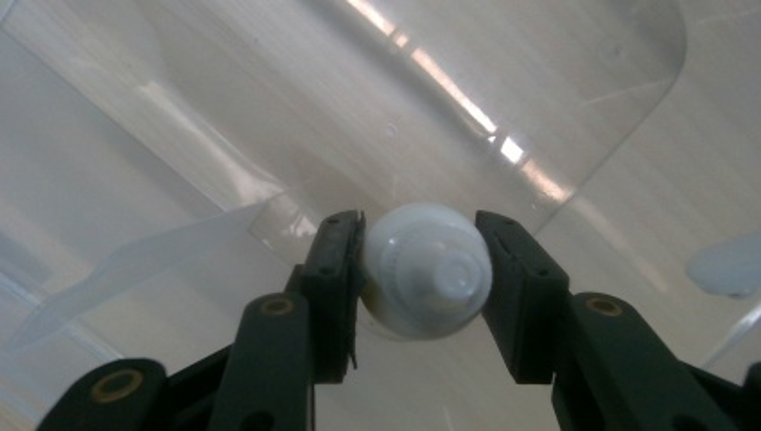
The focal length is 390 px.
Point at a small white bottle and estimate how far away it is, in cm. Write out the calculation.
Pixel: (426, 263)
Opposite edges: (367, 271), (490, 271)
Apparent span = 490 − 367 = 123 px
Physical span ≈ 2.6 cm
Depth = focal length × physical span / apparent span = 390 × 2.6 / 123 = 8.2 cm
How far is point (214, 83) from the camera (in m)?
0.154
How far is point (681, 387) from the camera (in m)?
0.051
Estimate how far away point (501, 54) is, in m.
0.151
